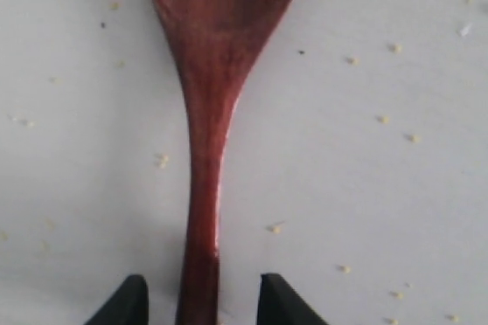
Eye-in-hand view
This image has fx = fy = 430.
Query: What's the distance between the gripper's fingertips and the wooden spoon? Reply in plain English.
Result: The distance from the fingertips to the wooden spoon is 71mm.
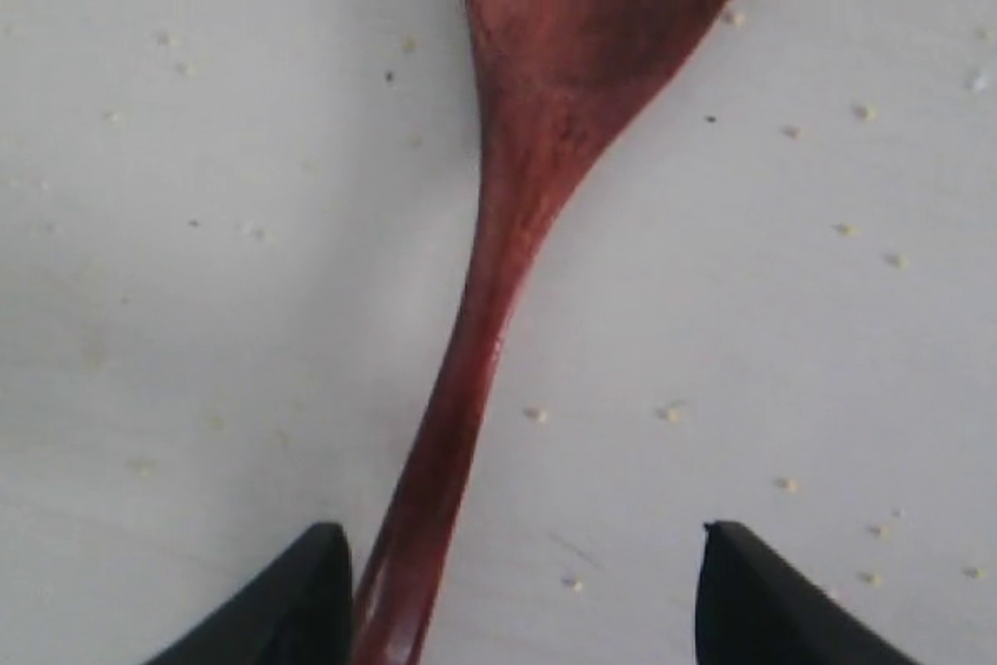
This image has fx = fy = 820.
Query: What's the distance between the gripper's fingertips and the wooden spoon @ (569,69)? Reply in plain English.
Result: The distance from the fingertips to the wooden spoon @ (569,69) is 77mm.
